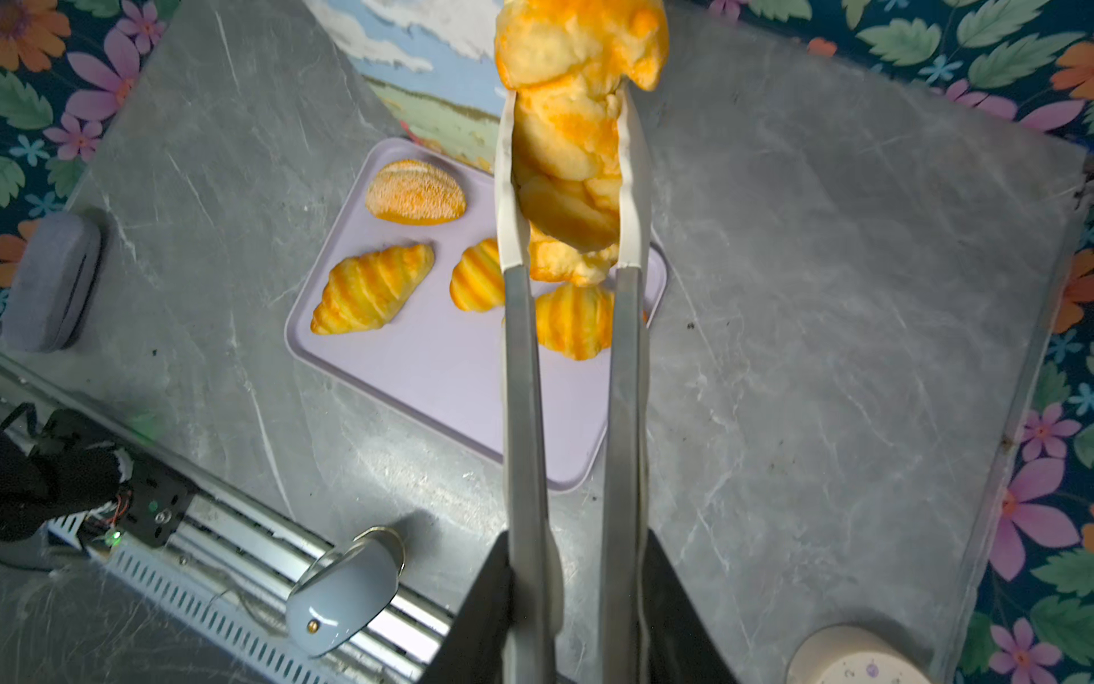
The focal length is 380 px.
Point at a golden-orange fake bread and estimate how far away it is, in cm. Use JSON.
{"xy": [374, 281], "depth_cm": 40.7}
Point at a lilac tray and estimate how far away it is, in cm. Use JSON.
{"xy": [427, 364], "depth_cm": 43.6}
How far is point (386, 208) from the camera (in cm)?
41.5
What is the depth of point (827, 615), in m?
0.38
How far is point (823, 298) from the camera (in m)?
0.42
